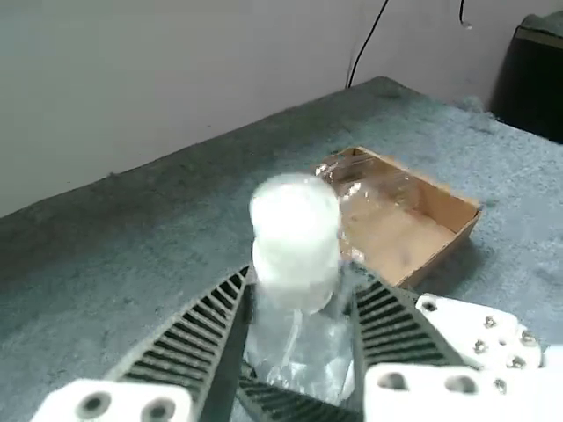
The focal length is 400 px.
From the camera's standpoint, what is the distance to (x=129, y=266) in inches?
14.39

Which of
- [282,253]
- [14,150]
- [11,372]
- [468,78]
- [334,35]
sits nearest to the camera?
[282,253]

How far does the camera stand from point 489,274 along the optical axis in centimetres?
35.7

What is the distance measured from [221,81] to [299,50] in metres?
0.13

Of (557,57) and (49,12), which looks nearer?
(49,12)

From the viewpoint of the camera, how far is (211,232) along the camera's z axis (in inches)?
15.73

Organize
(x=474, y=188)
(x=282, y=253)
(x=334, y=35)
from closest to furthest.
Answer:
(x=282, y=253)
(x=474, y=188)
(x=334, y=35)

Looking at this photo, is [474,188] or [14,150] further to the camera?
[474,188]

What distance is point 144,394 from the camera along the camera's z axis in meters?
0.07

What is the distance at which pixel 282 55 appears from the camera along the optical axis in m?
0.54

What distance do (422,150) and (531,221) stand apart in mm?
155

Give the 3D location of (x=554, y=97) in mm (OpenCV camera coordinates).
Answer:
(692, -289, 1007)

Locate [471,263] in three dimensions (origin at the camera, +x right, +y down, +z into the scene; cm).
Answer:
(17.5, 4.8, 36.8)

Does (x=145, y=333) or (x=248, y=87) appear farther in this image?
(x=248, y=87)

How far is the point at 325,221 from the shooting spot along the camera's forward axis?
0.330 ft

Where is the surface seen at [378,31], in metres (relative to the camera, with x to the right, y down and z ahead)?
(0.156, -0.290, 0.642)

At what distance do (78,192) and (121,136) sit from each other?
79mm

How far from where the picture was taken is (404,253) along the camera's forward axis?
0.38 meters

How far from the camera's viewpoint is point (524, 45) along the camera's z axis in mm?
992

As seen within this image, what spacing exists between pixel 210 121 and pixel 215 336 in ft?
1.50

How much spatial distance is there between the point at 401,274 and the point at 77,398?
0.32m

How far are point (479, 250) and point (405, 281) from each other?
0.10m

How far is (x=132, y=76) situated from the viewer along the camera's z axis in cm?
43.0
